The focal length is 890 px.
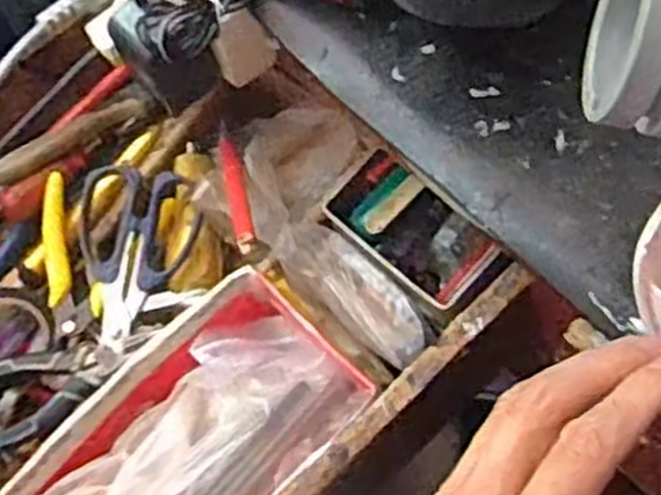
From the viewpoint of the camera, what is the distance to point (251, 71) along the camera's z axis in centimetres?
56.2

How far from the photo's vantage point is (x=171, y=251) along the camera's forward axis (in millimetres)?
616

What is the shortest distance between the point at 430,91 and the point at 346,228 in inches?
4.23

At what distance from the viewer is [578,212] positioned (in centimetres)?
43.9

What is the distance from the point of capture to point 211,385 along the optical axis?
0.534m

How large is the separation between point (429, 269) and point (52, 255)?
0.817 ft

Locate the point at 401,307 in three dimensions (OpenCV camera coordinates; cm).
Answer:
(4.5, 3.6, 53.7)

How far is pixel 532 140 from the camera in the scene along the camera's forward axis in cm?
46.1

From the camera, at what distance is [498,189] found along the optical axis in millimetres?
456

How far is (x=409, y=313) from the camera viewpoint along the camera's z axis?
1.756 ft

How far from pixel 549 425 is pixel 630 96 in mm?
115

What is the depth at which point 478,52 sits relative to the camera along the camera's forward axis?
0.493 metres

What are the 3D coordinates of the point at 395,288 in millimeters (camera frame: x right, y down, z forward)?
(42, 25, 542)

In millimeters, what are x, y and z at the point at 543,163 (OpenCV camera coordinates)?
(112, -44, 455)

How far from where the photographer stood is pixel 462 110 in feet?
1.568
